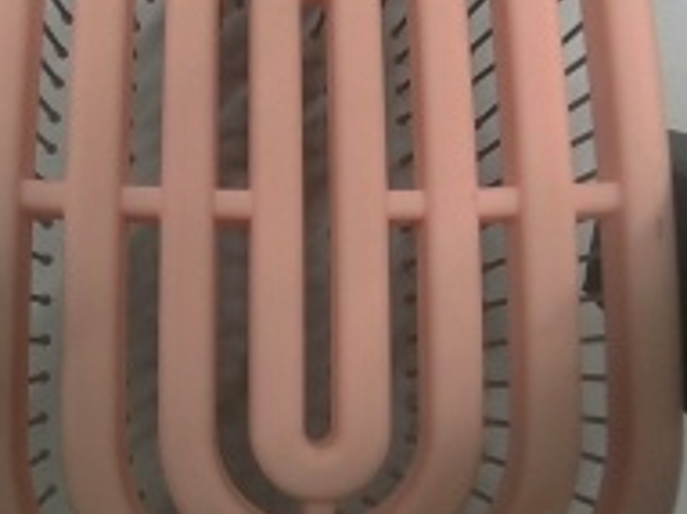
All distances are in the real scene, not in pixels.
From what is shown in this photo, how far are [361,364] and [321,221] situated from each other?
0.030 metres

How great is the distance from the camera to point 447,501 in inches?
3.07

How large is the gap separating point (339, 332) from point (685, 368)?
39 mm

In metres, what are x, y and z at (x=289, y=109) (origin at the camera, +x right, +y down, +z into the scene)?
(-0.006, -0.015, 0.080)

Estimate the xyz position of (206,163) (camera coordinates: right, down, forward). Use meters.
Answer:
(-0.014, -0.009, 0.076)

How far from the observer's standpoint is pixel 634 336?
83mm

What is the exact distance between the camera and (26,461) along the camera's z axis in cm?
7.7

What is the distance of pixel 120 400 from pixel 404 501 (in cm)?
2.9

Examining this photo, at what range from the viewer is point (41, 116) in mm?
83

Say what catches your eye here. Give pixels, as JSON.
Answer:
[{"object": "brush", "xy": [321, 199]}]

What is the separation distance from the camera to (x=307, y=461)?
0.076 metres

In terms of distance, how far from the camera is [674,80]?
12.5 centimetres

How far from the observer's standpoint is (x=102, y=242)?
0.244ft

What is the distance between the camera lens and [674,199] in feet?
0.286

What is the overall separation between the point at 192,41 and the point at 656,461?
0.205ft
